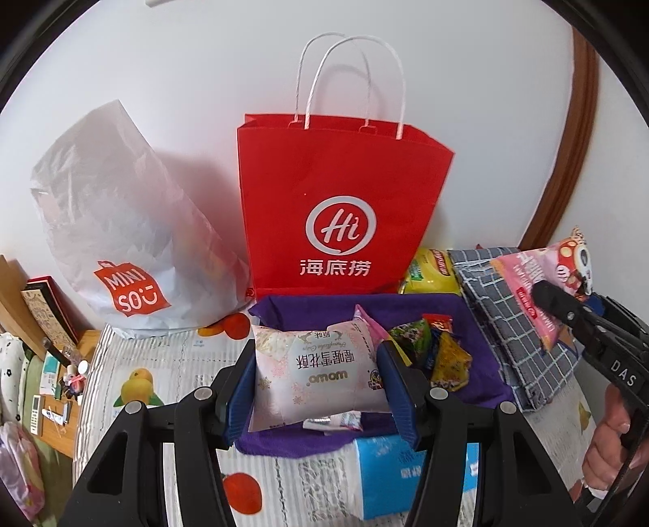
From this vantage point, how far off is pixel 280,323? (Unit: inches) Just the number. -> 13.7
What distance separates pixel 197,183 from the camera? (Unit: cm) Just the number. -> 31.6
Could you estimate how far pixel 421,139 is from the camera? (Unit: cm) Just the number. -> 26.3
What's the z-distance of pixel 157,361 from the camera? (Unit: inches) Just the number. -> 11.3
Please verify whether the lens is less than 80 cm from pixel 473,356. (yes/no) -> yes
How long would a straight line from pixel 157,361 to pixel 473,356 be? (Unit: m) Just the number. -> 0.466
